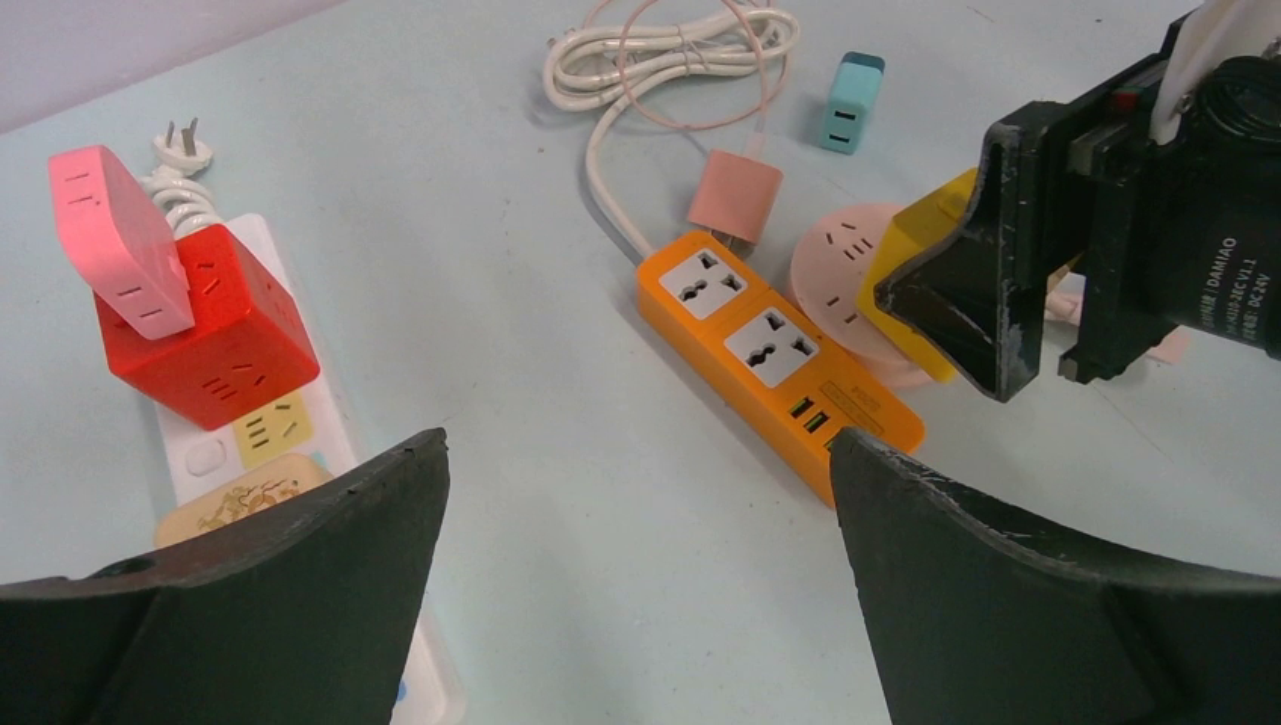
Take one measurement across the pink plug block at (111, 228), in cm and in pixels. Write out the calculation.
Physical span ≈ 7.1 cm
Edges: (73, 152), (165, 335)
Apparent span = √((165 − 73)² + (335 − 152)²) = 205 px
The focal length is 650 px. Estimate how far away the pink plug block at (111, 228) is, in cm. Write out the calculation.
Distance from the camera = focal length × physical span ÷ apparent span = 650 × 7.1 ÷ 205 = 22.5 cm
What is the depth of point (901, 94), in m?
0.436
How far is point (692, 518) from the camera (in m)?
0.304
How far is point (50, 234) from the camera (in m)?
0.414
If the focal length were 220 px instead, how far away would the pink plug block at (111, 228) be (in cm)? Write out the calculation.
Distance from the camera = focal length × physical span ÷ apparent span = 220 × 7.1 ÷ 205 = 7.6 cm
